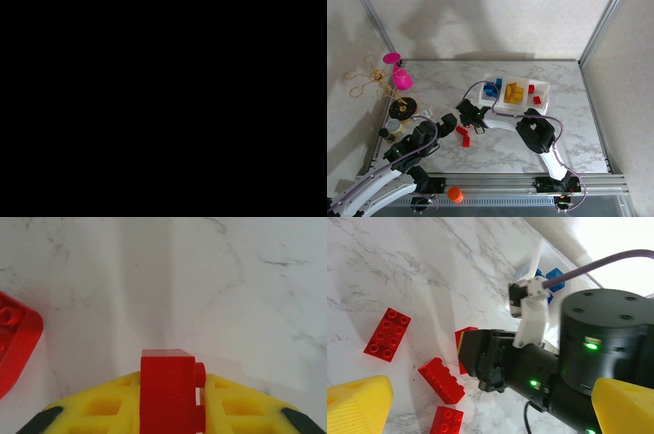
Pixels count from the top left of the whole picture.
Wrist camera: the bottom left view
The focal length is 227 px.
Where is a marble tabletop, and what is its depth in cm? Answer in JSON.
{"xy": [229, 245], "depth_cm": 12.7}
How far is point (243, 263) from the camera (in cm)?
12.4
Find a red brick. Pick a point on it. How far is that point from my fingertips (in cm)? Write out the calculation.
Where the fingertips would meet: at (173, 385), depth ≈ 9.3 cm
Red brick: at (168, 379), depth ≈ 7.8 cm
Ahead = object depth − fingertip depth = 7.8 − 9.3 = -1.5 cm
Right of the fingertips ≈ -0.2 cm
Down from the fingertips ≈ -0.8 cm
Straight-line distance = √(ahead² + right² + down²) = √((-1.5)² + (-0.2)² + (-0.8)²) = 1.7 cm
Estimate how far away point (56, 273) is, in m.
0.143
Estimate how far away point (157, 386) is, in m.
0.077
